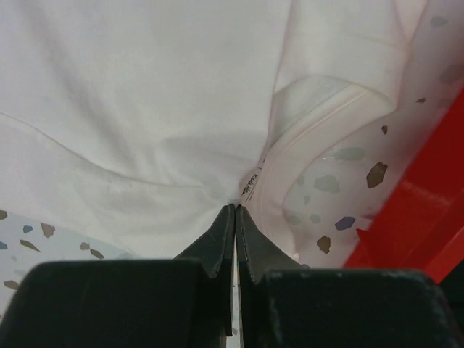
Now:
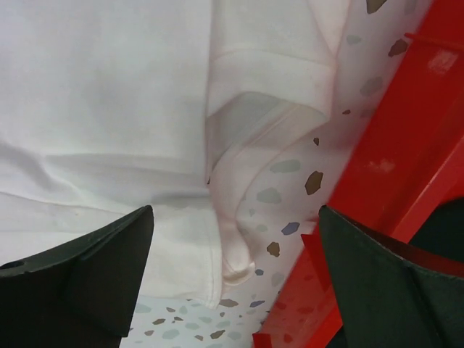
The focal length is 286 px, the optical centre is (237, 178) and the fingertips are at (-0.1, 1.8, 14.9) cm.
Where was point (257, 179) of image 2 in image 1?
[316, 164]
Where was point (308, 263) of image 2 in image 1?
[362, 263]
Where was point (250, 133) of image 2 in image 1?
[313, 115]
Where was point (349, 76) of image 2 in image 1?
[427, 61]
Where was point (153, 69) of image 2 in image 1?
[231, 43]
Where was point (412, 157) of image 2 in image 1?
out of view
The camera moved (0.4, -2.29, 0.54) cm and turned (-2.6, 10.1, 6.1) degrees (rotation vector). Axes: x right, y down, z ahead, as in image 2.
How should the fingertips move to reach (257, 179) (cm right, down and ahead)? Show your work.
In image 1: (316, 164)
Lens distortion: small
Without the rotation = (316, 164) rotated by (2.6, -10.1, -6.1) degrees = (261, 146)
Shift in y = 146 - 179 = -33 px
Pixels from centre = 146 - 178 = -32 px
Depth = (focal length * move down - pixels from centre * move ahead) / shift = (286 * (-2.29) - (-32) * 0.54) / (-33) = (-654.94 - (-17.28)) / (-33) = -637.66 / (-33) = 19.3 cm
Right of the camera = (x - centre x) * depth / focal length = (257 - 237) * 19.3 / 286 = 1.3 cm
Down from the camera = (y - centre y) * depth / focal length = (179 - 178) * 19.3 / 286 = 0.1 cm
From the fingertips = (right, down, depth) - fingertips = (1.3, 0.1, 19.3) - (-0.1, 1.8, 14.9) = (1.4, -1.7, 4.4) cm
Would the fingertips close on that exact spot? no
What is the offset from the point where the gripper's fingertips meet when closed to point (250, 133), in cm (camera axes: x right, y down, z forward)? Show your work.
In image 1: (313, 115)
Lens distortion: small
Without the rotation = (313, 115) rotated by (2.6, -10.1, -6.1) degrees = (254, 98)
Shift in y = 98 - 133 = -35 px
Pixels from centre = 98 - 178 = -80 px
Depth = (focal length * move down - pixels from centre * move ahead) / shift = (286 * (-2.29) - (-80) * 0.54) / (-35) = (-654.94 - (-43.2)) / (-35) = -611.74 / (-35) = 17.5 cm
Right of the camera = (x - centre x) * depth / focal length = (250 - 237) * 17.5 / 286 = 0.8 cm
Down from the camera = (y - centre y) * depth / focal length = (133 - 178) * 17.5 / 286 = -2.8 cm
From the fingertips = (right, down, depth) - fingertips = (0.8, -2.8, 17.5) - (-0.1, 1.8, 14.9) = (0.9, -4.6, 2.6) cm
Would the fingertips close on that exact spot? no
